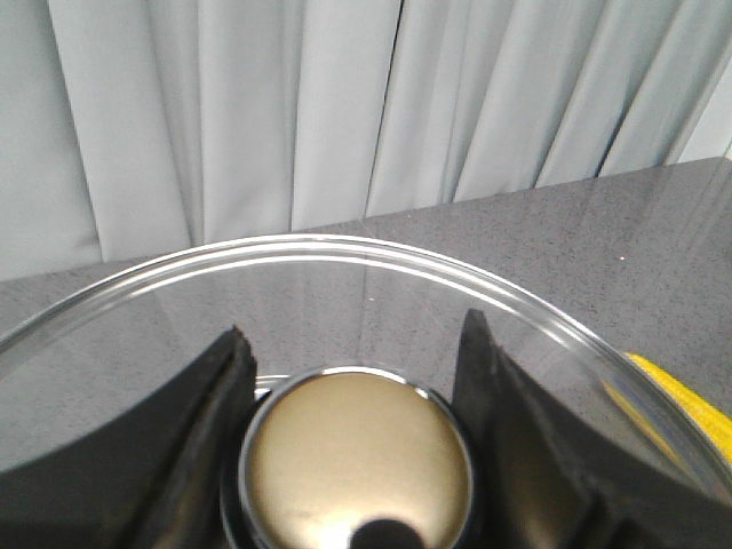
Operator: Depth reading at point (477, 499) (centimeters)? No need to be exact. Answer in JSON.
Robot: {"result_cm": 10}
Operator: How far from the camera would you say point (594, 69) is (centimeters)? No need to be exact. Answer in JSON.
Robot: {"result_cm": 67}
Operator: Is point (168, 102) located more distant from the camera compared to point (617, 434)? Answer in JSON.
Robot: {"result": true}
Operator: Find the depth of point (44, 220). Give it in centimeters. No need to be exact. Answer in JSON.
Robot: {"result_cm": 48}
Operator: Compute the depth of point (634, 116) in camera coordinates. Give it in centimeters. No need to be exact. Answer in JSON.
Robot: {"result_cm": 77}
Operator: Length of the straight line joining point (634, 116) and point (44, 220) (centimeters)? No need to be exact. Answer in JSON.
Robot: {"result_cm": 72}
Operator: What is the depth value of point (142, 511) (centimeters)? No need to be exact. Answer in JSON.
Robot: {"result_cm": 7}
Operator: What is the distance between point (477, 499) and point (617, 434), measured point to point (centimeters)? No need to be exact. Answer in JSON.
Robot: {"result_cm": 9}
